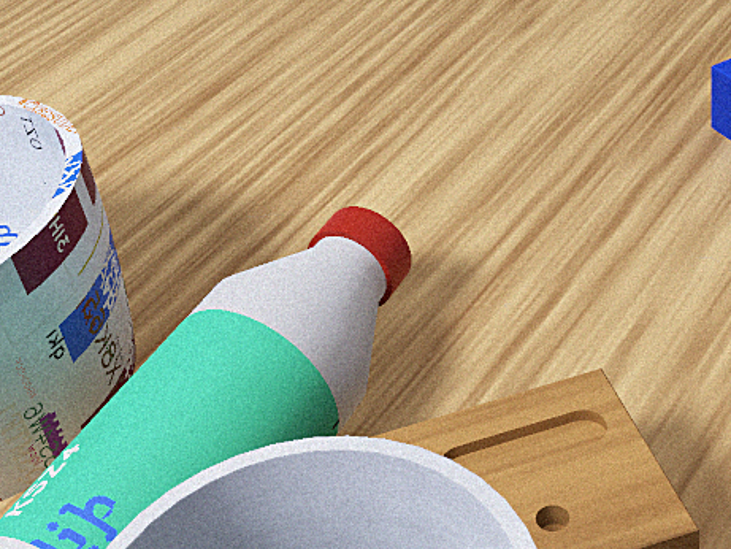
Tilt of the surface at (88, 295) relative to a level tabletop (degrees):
87 deg
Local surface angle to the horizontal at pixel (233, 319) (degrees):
4 deg
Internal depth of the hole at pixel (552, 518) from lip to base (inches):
0.3 inches
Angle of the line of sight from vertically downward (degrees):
53 deg
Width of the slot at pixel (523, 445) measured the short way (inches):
0.5 inches
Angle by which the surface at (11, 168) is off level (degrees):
88 deg
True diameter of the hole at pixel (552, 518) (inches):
0.3 inches
